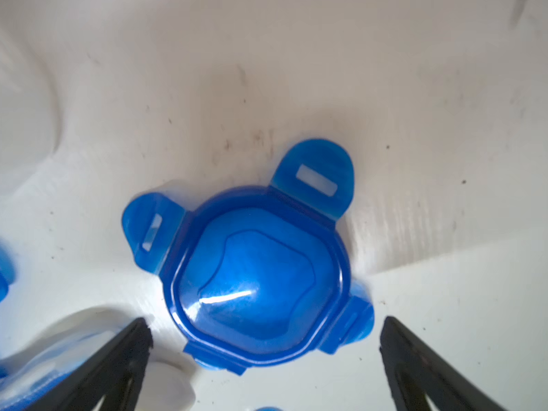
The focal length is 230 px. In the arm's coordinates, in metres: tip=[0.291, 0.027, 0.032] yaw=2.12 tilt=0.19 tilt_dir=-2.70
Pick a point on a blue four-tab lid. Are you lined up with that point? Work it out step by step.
Blue four-tab lid: at (262, 277)
Spot straight below the gripper: (262, 304)
Offset right in the picture ~ -0.001 m
Offset up in the picture ~ 0.014 m
Picture right, in the arm's axes = (cos(yaw), sin(yaw)) = (cos(2.12), sin(2.12)) = (-0.522, 0.853)
Picture up, in the arm's axes = (-sin(yaw), cos(yaw)) = (-0.853, -0.522)
Move = offset right * picture right + offset up * picture up = -0.001 * (-0.522, 0.853) + 0.014 * (-0.853, -0.522) = (-0.011, -0.008) m
New position = tip + move = (0.291, 0.027) + (-0.011, -0.008) = (0.280, 0.019) m
Length of the move = sqrt((-0.011)**2 + (-0.008)**2) = 0.014 m
Lined up (within 0.02 m)? 0.014 < 0.02, so yes
